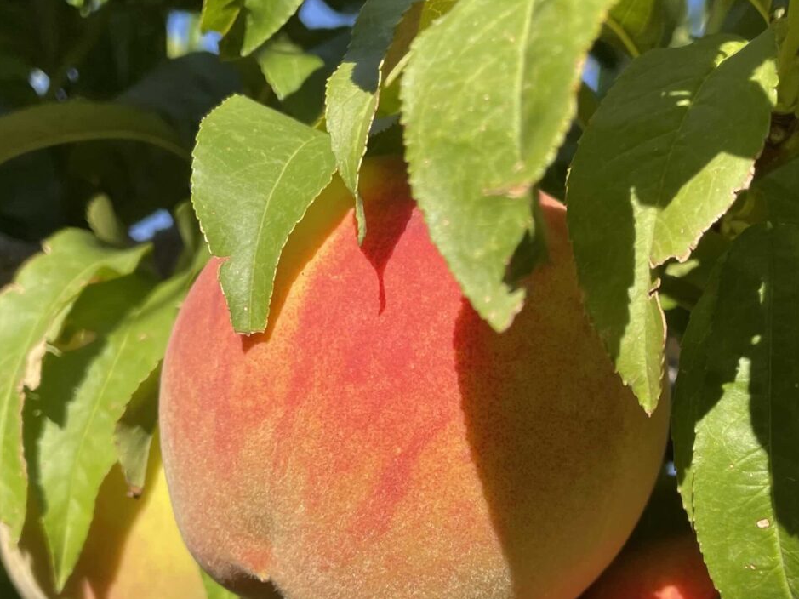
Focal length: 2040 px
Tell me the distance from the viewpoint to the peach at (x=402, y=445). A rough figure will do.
~315mm.
